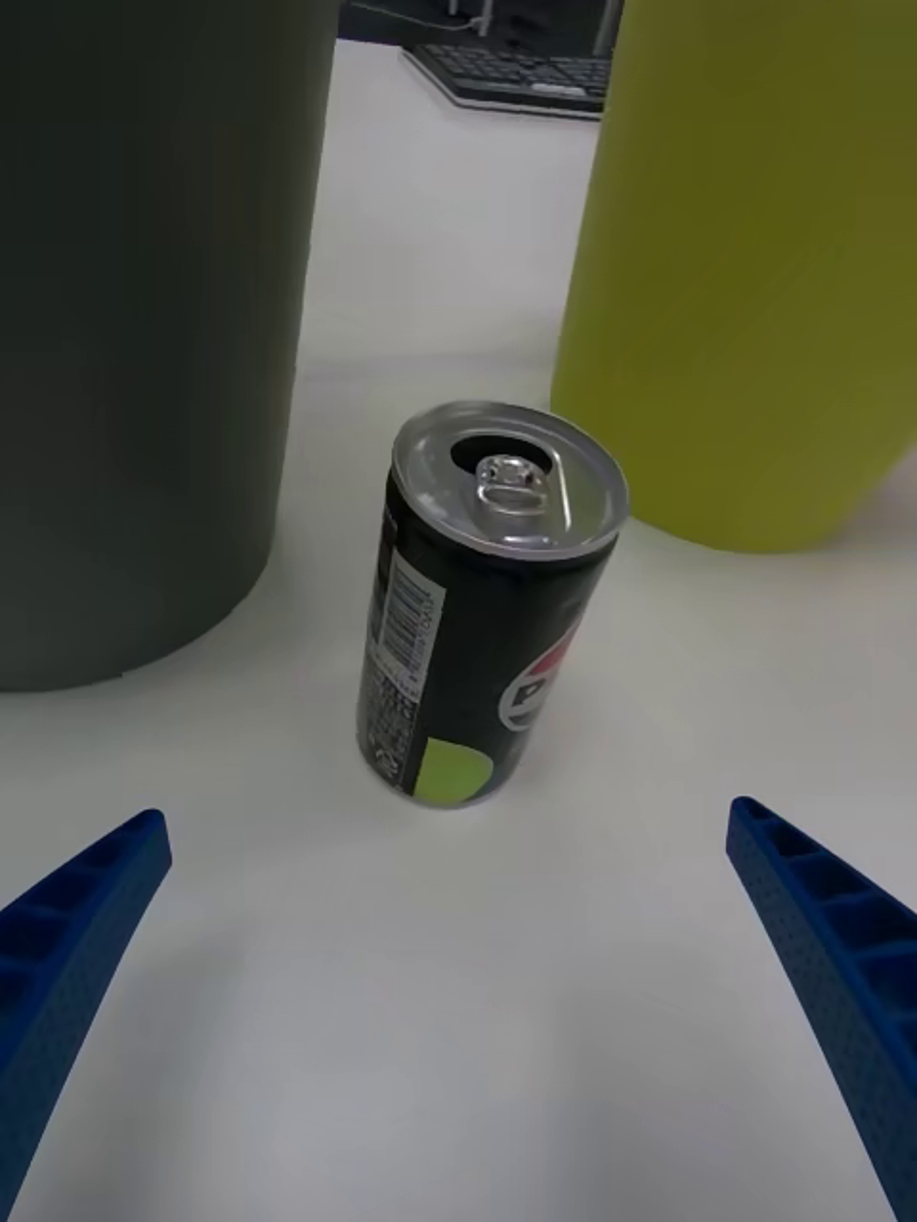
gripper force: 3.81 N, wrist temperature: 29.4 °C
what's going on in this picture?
a gripper with blue fingers is facing an opened drink can that stands on a white surface between two big containers.
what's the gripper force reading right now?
the gripper force is 3.81 N.
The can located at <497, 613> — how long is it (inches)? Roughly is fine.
Approximately 4 inches
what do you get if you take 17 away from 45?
45 minus 17 is 28.
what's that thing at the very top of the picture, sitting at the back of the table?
a black keyboard
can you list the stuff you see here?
there's a small black pepsi can, a dark grey bin-like container, a yellow-green container, a keyboard, a white table and two blue gripper fingers.
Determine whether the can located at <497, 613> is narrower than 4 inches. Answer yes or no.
Yes
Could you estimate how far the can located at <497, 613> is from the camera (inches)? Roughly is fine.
Approximately 6 inches
